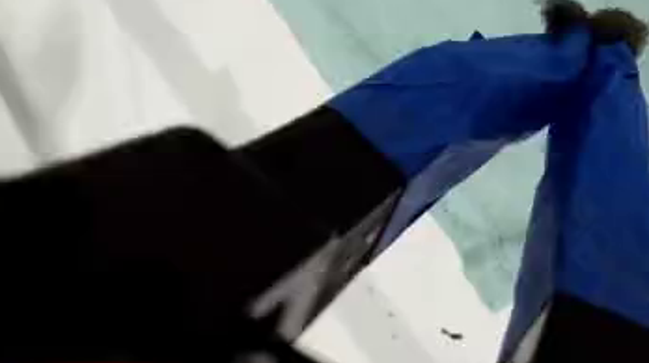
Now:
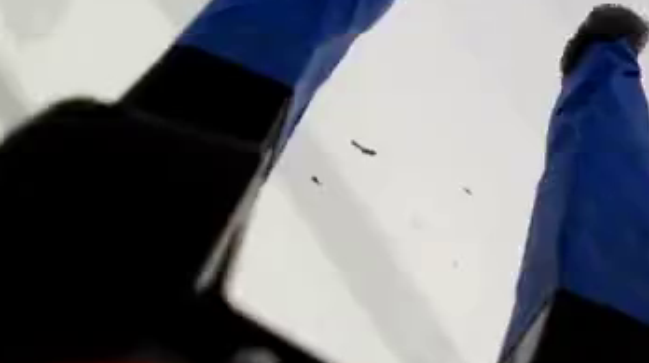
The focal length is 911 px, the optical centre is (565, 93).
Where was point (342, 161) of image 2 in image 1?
[427, 343]
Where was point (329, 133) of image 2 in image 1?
[419, 323]
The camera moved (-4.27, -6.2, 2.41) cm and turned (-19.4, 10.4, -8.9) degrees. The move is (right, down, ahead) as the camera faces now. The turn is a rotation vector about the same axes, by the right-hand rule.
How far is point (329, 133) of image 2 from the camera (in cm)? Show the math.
Same point in image 1: (419, 323)
Lens distortion: small
Without the rotation = (419, 323) rotated by (19.4, -10.4, 8.9) degrees = (236, -26)
Parallax in y = -26 - 133 = -159 px
Pixels from centre = -26 - 93 = -119 px
Depth = (focal length * move down - pixels from centre * move ahead) / parallax = (911 * (-6.2) - (-119) * 2.41) / (-159) = (-5648.2 - (-286.79)) / (-159) = -5361.41 / (-159) = 33.7 cm
